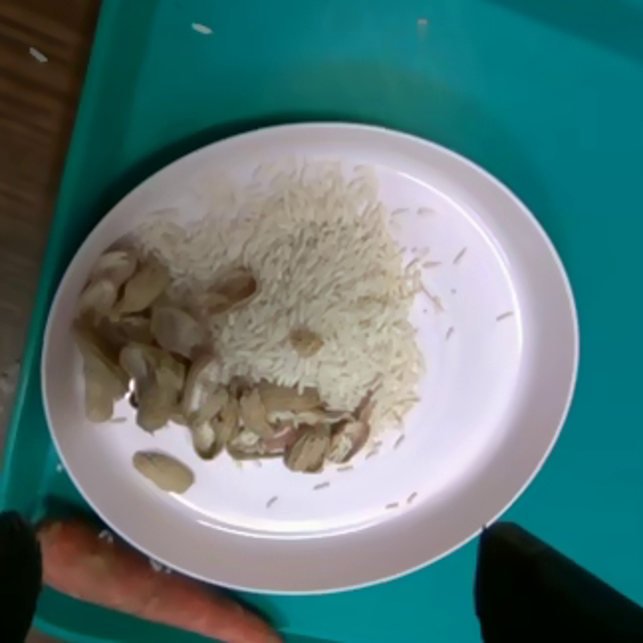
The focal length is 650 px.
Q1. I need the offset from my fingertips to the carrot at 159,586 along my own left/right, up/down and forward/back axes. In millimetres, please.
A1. left: 42, down: 148, forward: 123

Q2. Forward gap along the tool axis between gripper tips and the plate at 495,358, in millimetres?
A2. 141

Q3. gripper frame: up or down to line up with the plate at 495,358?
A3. down

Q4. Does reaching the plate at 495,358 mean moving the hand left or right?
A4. right

